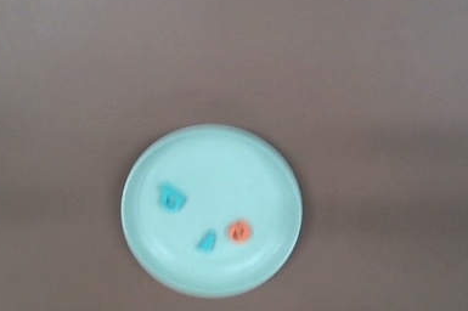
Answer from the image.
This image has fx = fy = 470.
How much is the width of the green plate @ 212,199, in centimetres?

19.9 cm

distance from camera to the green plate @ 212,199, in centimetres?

53.6 cm

